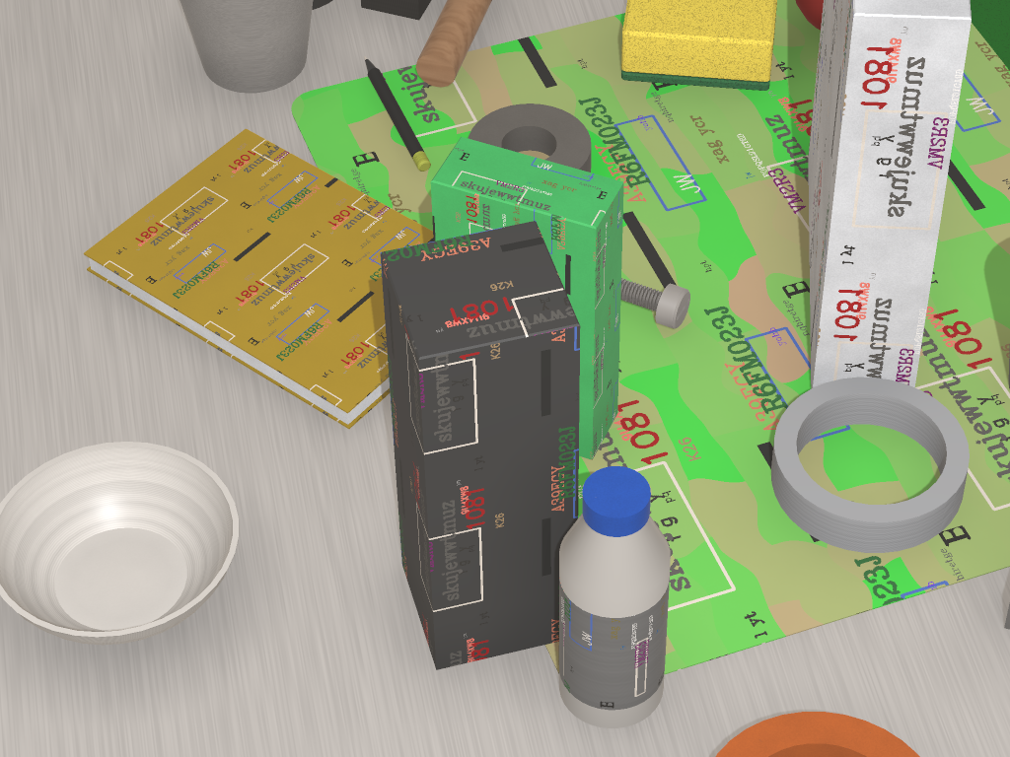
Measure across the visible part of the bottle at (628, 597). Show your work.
Real size: about 4.9 cm
Edge pixels: (559, 597), (668, 597)
Apparent size = 668 - 559 = 109 px
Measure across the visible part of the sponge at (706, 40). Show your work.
Real size: about 8.9 cm
Edge pixels: (622, 34), (773, 45)
Apparent size = sqrt((773 - 622)^2 + (45 - 34)^2) = 151 px
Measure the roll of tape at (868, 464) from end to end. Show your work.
Real size: about 9.7 cm
Edge pixels: (773, 451), (965, 478)
Apparent size = sqrt((965 - 773)^2 + (478 - 451)^2) = 194 px
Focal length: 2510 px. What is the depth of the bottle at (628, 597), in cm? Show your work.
Depth = focal length * real size / apparent size = 2510 * 4.9 / 109 = 112.8 cm
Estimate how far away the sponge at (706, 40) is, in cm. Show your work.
Depth = focal length * real size / apparent size = 2510 * 8.9 / 151 = 147.9 cm
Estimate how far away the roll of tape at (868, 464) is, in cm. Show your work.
Depth = focal length * real size / apparent size = 2510 * 9.7 / 194 = 125.5 cm
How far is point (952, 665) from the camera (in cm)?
120.9
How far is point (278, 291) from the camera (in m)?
1.37
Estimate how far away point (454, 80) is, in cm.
150.0
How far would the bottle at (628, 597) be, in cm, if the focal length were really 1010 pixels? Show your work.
Depth = focal length * real size / apparent size = 1010 * 4.9 / 109 = 45.4 cm
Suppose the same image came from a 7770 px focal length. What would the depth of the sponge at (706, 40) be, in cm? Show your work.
Depth = focal length * real size / apparent size = 7770 * 8.9 / 151 = 458.0 cm
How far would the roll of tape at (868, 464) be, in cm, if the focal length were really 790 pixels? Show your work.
Depth = focal length * real size / apparent size = 790 * 9.7 / 194 = 39.5 cm
